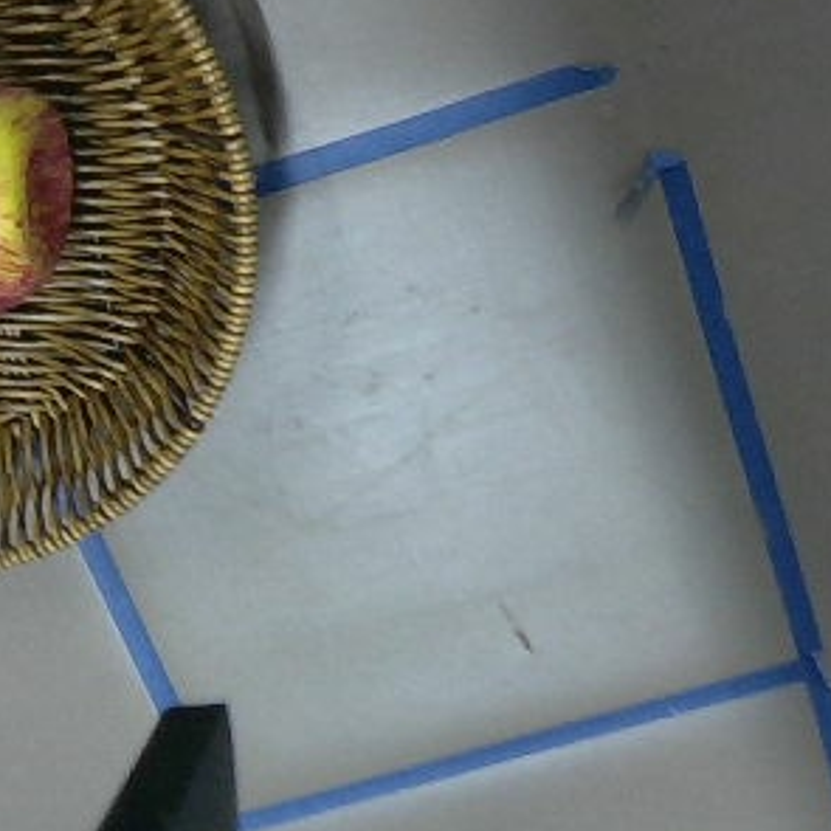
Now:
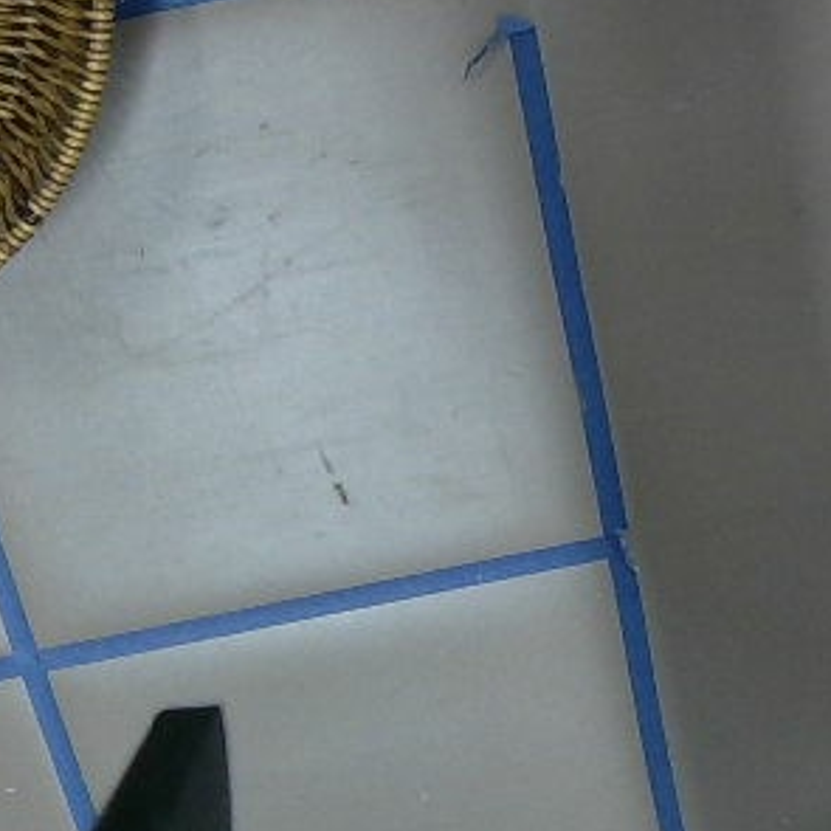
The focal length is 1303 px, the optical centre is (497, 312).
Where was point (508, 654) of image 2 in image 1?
[707, 781]
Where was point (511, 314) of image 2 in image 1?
[684, 448]
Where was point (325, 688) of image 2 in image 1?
[523, 828]
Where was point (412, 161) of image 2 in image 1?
[569, 307]
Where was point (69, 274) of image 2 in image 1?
[228, 454]
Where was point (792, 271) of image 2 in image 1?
out of view
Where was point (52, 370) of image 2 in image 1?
[220, 548]
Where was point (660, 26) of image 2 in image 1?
[821, 142]
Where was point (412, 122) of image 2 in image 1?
[565, 268]
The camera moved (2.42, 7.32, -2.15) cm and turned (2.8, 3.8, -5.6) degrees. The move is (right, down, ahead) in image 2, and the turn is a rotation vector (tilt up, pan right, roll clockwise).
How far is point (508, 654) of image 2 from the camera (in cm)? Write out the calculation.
Match in image 1: (707, 781)
Lens distortion: small
Corrected for the turn = (707, 781) rotated by (-2.8, -3.8, 5.6) degrees = (572, 865)
Shift in y = 865 - 654 = 211 px
Pixels from centre = 865 - 312 = 553 px
Depth = (focal length · move down - pixels from centre · move ahead) / shift = (1303 · 7.32 - 553 · (-2.15)) / 211 = (9537.96 - (-1188.95)) / 211 = 10726.91 / 211 = 50.8 cm
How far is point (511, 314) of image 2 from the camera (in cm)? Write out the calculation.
Match in image 1: (684, 448)
Lens distortion: small
Corrected for the turn = (684, 448) rotated by (-2.8, -3.8, 5.6) degrees = (580, 525)
Shift in y = 525 - 314 = 211 px
Pixels from centre = 525 - 312 = 213 px
Depth = (focal length · move down - pixels from centre · move ahead) / shift = (1303 · 7.32 - 213 · (-2.15)) / 211 = (9537.96 - (-457.95)) / 211 = 9995.91 / 211 = 47.4 cm
